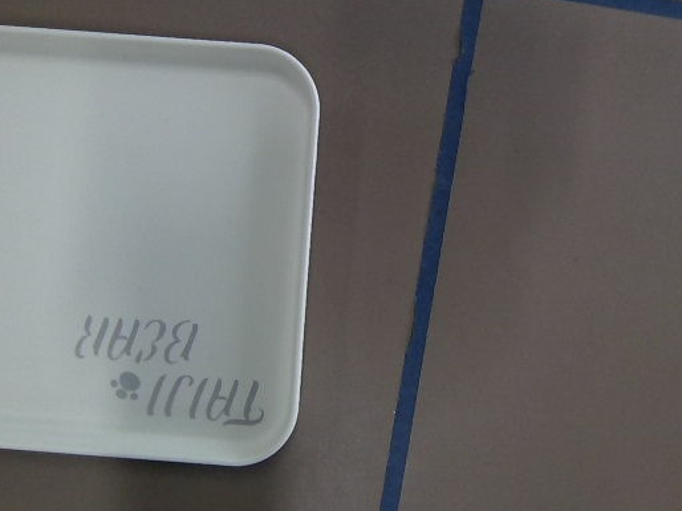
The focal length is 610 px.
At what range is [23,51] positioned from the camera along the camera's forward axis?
333 mm

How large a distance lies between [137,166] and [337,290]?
12.8 centimetres

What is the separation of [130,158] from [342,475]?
0.210 meters

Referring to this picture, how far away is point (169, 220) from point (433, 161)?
148 mm

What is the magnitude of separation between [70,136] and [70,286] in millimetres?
82

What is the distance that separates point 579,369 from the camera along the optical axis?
33.9 centimetres

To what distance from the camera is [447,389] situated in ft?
1.119

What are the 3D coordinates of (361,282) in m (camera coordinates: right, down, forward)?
(0.011, 0.015, 0.338)

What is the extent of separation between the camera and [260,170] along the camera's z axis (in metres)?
0.334

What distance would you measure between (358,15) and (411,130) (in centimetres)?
6.8

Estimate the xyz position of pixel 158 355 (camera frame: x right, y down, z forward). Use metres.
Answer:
(-0.100, 0.055, 0.343)

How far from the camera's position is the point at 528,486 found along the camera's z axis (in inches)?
13.53

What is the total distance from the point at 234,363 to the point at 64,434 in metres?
0.101

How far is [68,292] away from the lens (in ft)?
1.123

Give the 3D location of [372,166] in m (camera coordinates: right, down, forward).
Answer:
(0.017, -0.049, 0.334)

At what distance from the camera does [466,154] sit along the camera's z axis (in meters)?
0.332

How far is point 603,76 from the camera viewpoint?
327 mm

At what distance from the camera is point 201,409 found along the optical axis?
34.4 cm
